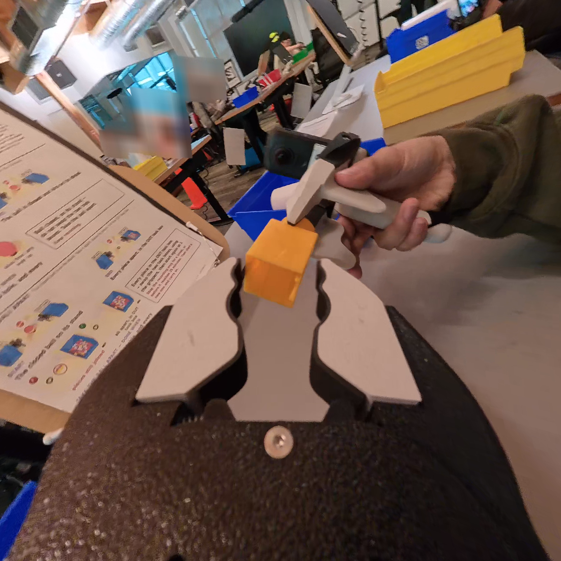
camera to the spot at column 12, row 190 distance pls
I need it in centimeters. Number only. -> 29.0
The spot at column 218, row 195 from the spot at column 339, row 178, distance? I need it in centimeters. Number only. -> 360.7
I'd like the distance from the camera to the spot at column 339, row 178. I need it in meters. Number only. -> 0.164
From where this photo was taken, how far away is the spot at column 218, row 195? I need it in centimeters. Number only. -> 344.1
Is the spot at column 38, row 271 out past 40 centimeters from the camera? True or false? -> False
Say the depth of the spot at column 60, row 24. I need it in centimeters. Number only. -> 347.0
